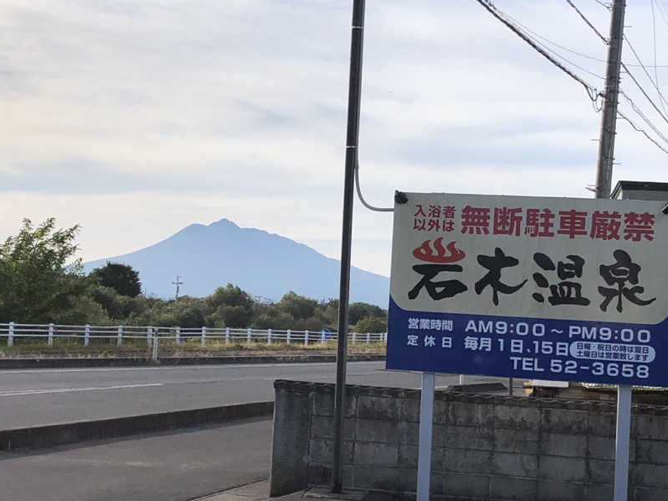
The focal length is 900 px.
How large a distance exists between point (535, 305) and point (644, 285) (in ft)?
3.02

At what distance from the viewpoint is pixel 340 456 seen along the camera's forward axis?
322 inches

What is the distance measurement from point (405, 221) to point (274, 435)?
239 cm

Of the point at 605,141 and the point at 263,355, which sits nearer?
the point at 605,141

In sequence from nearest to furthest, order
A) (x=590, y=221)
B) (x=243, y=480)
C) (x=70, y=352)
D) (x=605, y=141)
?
(x=590, y=221), (x=243, y=480), (x=605, y=141), (x=70, y=352)

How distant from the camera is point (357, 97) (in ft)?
27.3

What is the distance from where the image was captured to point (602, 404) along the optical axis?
8.15m

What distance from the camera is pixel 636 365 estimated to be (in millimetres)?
7547

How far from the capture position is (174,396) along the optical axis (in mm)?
17408

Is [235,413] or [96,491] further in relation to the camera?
[235,413]

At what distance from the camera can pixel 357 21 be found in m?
8.39

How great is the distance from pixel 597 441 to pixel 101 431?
6997mm

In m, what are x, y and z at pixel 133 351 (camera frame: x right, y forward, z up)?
(-6.69, 30.02, -3.35)

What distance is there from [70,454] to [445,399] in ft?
16.5

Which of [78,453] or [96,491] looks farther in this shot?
[78,453]

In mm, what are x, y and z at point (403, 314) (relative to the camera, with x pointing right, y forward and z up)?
(613, 7985, -565)

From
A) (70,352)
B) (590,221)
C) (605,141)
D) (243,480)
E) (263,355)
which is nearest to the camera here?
(590,221)

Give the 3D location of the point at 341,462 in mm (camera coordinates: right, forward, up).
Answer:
(73, 8306, -1956)

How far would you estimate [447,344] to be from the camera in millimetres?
7899

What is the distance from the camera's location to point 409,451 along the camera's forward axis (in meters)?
8.27

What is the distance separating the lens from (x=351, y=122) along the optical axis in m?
8.33

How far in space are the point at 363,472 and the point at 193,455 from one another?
11.9ft

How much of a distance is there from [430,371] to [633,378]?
1687 mm
